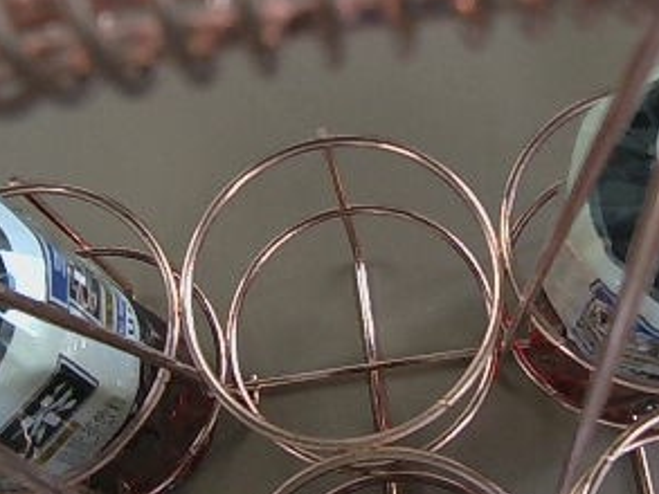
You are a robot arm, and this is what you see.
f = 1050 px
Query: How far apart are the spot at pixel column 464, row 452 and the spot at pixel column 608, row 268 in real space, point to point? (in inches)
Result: roughly 7.0 in
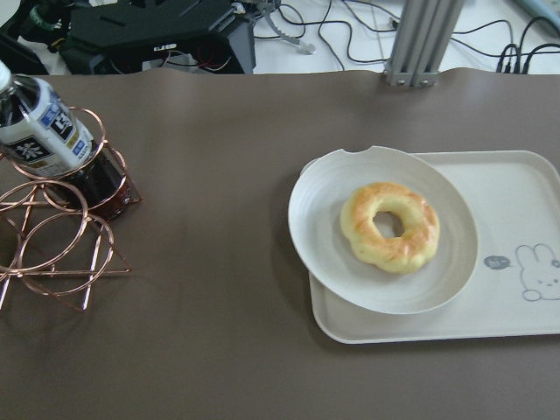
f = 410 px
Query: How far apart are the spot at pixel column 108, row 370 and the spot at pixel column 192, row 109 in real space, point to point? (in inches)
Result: roughly 13.6 in
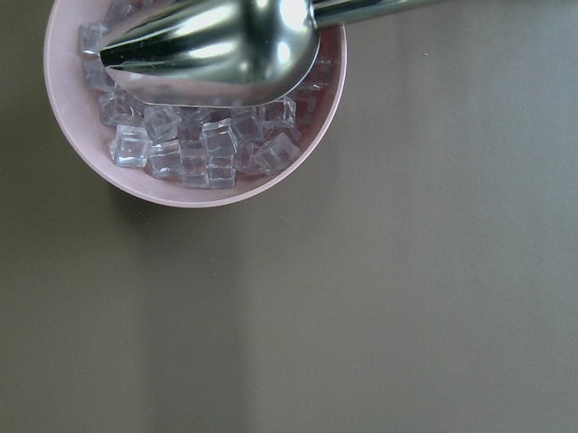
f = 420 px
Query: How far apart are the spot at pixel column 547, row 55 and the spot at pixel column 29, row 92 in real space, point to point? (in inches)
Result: roughly 18.1 in
